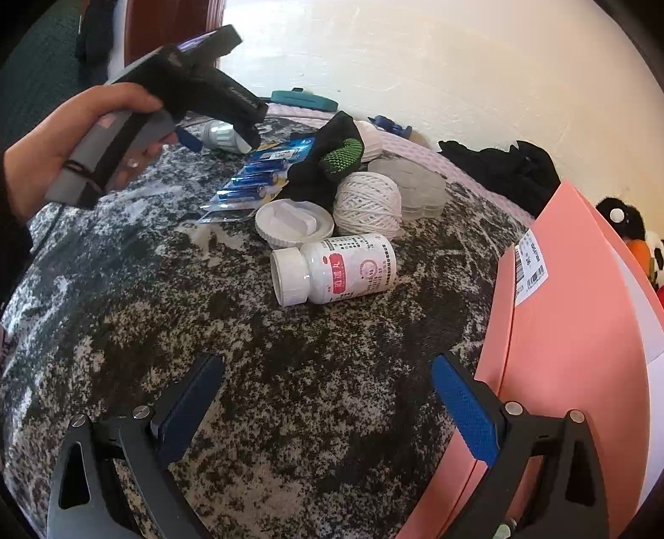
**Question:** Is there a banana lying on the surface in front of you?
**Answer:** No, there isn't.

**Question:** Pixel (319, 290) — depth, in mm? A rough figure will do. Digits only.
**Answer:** 162

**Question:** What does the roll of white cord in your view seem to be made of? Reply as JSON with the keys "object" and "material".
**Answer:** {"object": "roll of white cord", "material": "cotton or similar fibre"}

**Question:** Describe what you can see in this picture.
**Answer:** Two dark gripper arms, one with a blue pad showing, reach over a black and grey mottled surface holding a white bottle, a ball of white string, a round white lid, a pack of blue items and some dark fabric, with a pink box-like object on the right and a hand holding a grey and black device on the left.

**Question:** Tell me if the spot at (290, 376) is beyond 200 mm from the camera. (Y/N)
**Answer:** N.

